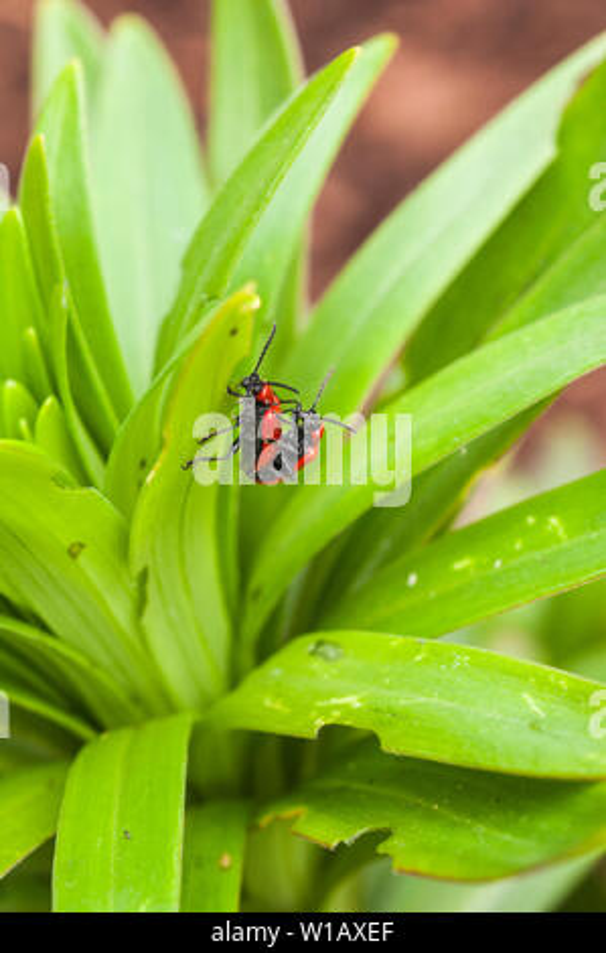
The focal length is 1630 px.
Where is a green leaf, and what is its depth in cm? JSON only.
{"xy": [191, 522], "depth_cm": 12.6}
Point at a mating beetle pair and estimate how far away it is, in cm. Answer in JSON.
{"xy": [274, 426], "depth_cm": 12.1}
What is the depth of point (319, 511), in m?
0.131
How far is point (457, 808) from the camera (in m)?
0.119
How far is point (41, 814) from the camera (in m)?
0.127
